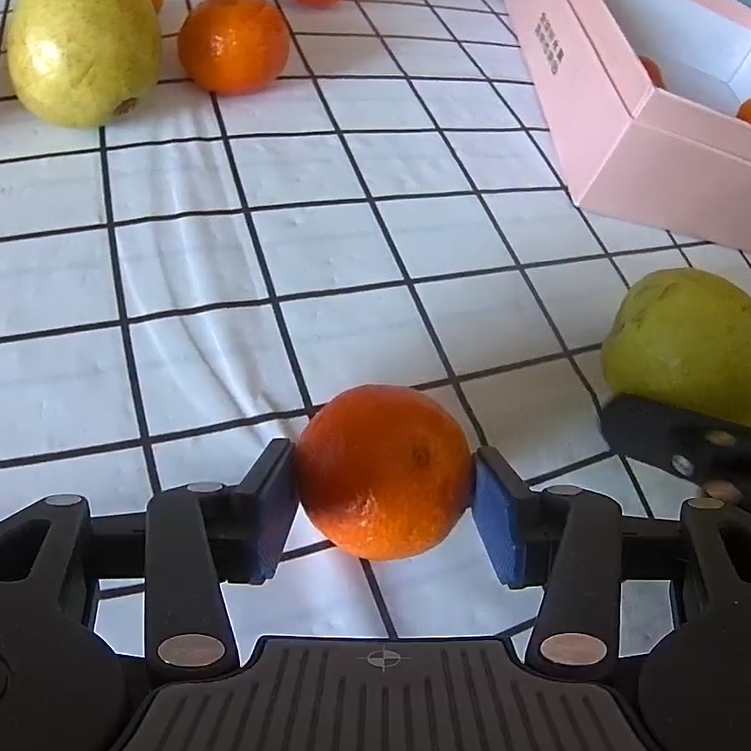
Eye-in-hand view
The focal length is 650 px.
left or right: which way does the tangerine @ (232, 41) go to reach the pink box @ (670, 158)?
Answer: right
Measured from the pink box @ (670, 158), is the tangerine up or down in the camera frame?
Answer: up
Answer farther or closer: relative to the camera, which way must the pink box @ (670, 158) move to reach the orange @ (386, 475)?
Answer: closer
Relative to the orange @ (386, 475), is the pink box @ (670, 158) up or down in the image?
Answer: up
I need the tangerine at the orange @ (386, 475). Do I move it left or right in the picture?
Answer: right
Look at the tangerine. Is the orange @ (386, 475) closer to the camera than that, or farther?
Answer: closer
